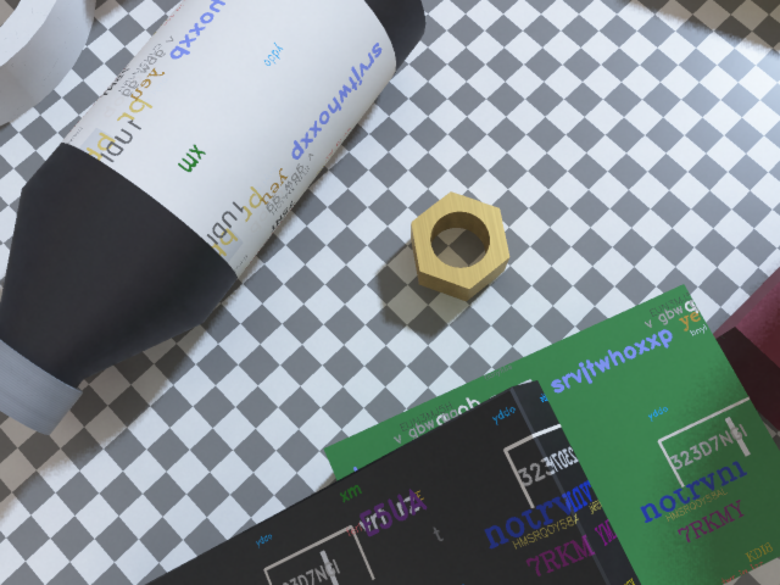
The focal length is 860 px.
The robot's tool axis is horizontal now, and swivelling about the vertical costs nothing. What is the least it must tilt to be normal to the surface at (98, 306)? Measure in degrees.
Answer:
Roughly 46°.
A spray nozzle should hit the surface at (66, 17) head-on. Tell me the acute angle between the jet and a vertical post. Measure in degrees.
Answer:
Roughly 90°.
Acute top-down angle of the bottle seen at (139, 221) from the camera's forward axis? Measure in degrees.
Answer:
Roughly 37°.
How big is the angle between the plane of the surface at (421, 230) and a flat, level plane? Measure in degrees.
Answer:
Roughly 0°.
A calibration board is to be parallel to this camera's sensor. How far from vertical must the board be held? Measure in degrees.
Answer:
Roughly 74°.
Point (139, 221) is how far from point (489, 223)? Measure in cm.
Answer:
Roughly 9.7 cm.
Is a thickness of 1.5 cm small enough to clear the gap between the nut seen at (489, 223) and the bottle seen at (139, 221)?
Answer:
Yes.
